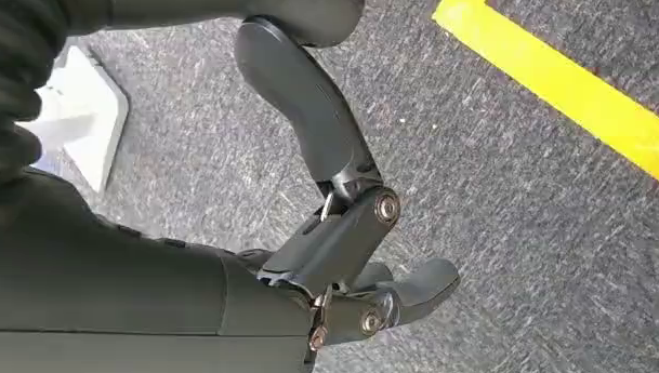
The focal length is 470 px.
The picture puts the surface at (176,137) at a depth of 103.8 cm.
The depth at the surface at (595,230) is 54.5 cm.
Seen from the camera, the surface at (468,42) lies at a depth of 60.0 cm.
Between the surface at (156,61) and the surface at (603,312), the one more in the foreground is the surface at (603,312).
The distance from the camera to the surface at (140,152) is 113.7 cm.
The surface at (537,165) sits 57.4 cm from the camera.
